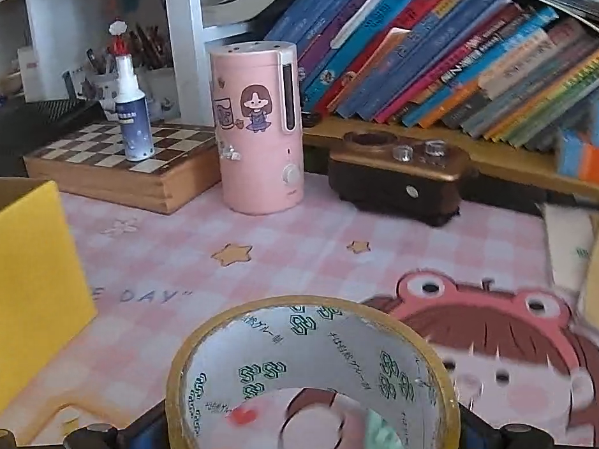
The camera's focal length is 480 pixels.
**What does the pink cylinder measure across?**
around 8.1 centimeters

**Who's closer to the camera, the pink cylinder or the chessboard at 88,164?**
the pink cylinder

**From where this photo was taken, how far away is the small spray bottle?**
around 44.4 centimeters

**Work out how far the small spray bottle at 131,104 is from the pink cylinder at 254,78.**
around 15.0 centimeters

